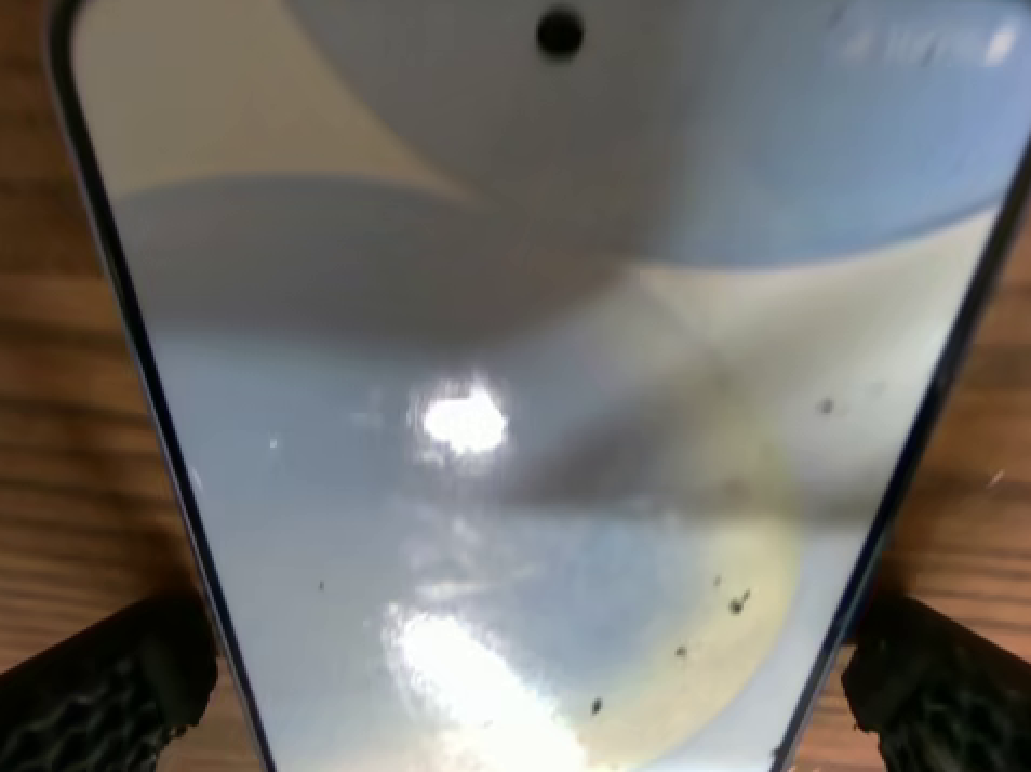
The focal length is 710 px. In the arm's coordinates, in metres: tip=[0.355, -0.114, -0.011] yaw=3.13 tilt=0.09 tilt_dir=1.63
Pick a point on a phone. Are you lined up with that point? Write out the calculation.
Phone: at (552, 254)
Spot straight below the gripper: (496, 637)
Offset right in the image ≈ 0.004 m
Offset up in the image ≈ 0.056 m
Image right, in the arm's axes = (cos(yaw), sin(yaw)) = (cos(3.13), sin(3.13)) = (-1.000, 0.012)
Image up, in the arm's axes = (-sin(yaw), cos(yaw)) = (-0.012, -1.000)
Move = offset right · image right + offset up · image up = 0.004 · (-1.000, 0.012) + 0.056 · (-0.012, -1.000) = (-0.005, -0.056) m
Goal = tip + move = (0.355, -0.114) + (-0.005, -0.056) = (0.350, -0.170) m
Length of the move = √((-0.005)² + (-0.056)²) = 0.056 m
Lined up (within 0.02 m)? 0.056 ≥ 0.02, so no
